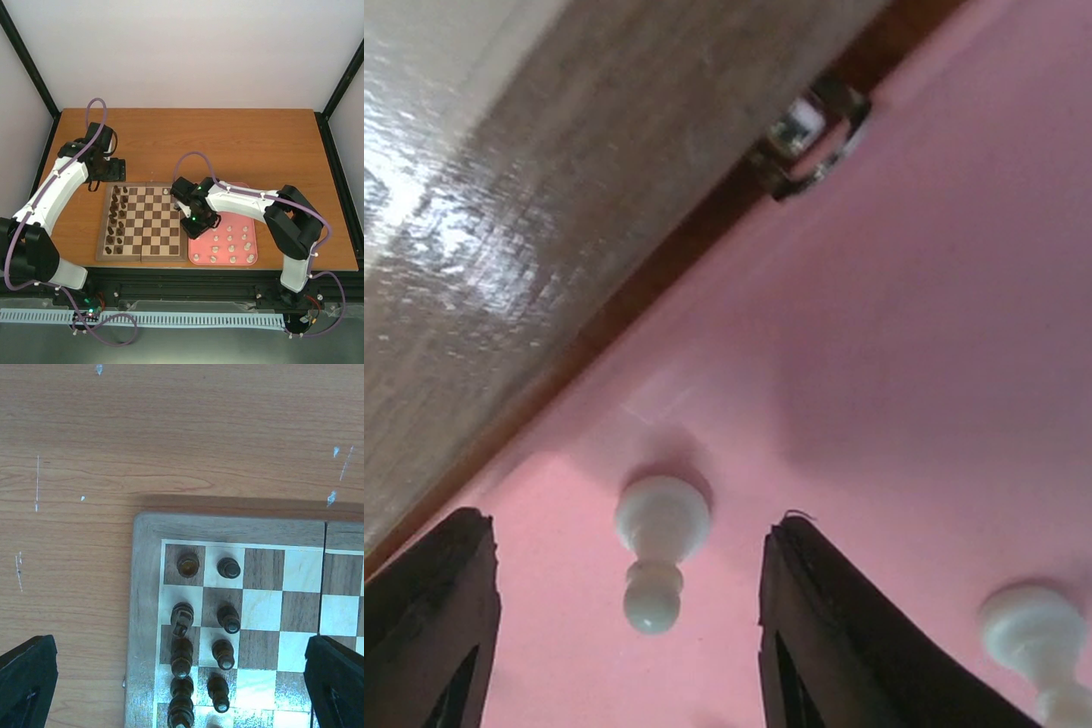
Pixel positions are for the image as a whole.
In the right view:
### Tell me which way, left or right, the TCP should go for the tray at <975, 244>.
Right

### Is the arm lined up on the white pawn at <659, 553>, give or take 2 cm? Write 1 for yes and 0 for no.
1

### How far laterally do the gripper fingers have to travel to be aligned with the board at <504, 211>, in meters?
Left: 0.015 m

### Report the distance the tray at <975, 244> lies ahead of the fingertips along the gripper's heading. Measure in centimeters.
1.4 cm

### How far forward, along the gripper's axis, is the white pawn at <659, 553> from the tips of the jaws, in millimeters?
9 mm

